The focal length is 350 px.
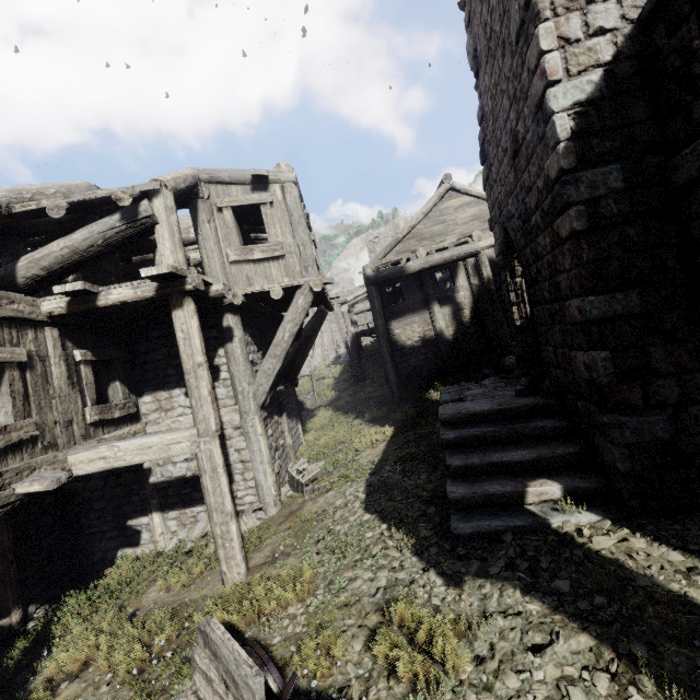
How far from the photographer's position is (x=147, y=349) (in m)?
8.33

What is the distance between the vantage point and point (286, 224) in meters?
8.49

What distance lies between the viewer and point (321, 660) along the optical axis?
3961mm

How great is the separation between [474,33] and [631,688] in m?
11.6

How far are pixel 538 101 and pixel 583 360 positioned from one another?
152 inches

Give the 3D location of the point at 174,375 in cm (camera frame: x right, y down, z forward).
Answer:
(-418, 61, 833)

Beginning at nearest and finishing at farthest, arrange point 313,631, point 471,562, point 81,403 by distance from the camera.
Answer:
1. point 313,631
2. point 471,562
3. point 81,403

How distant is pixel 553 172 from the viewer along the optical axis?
5008mm

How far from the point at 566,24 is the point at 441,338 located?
11891mm

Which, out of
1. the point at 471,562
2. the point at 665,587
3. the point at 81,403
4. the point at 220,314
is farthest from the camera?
the point at 220,314

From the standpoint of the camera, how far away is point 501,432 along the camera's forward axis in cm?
666

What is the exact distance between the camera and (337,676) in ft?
12.6

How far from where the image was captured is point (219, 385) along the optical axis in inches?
329

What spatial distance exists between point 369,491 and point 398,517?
56.0 inches

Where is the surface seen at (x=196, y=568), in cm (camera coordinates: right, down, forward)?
(-288, 409, 656)

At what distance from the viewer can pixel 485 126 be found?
8.93 m

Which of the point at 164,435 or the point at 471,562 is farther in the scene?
the point at 164,435

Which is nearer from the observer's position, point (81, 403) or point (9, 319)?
point (9, 319)

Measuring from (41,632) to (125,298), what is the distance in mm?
6128

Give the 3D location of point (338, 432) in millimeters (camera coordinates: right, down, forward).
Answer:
(-417, 2997, 12703)

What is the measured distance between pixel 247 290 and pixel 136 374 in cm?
327

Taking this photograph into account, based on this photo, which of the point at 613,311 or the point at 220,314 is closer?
the point at 613,311

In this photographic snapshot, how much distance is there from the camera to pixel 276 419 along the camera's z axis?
32.8 ft
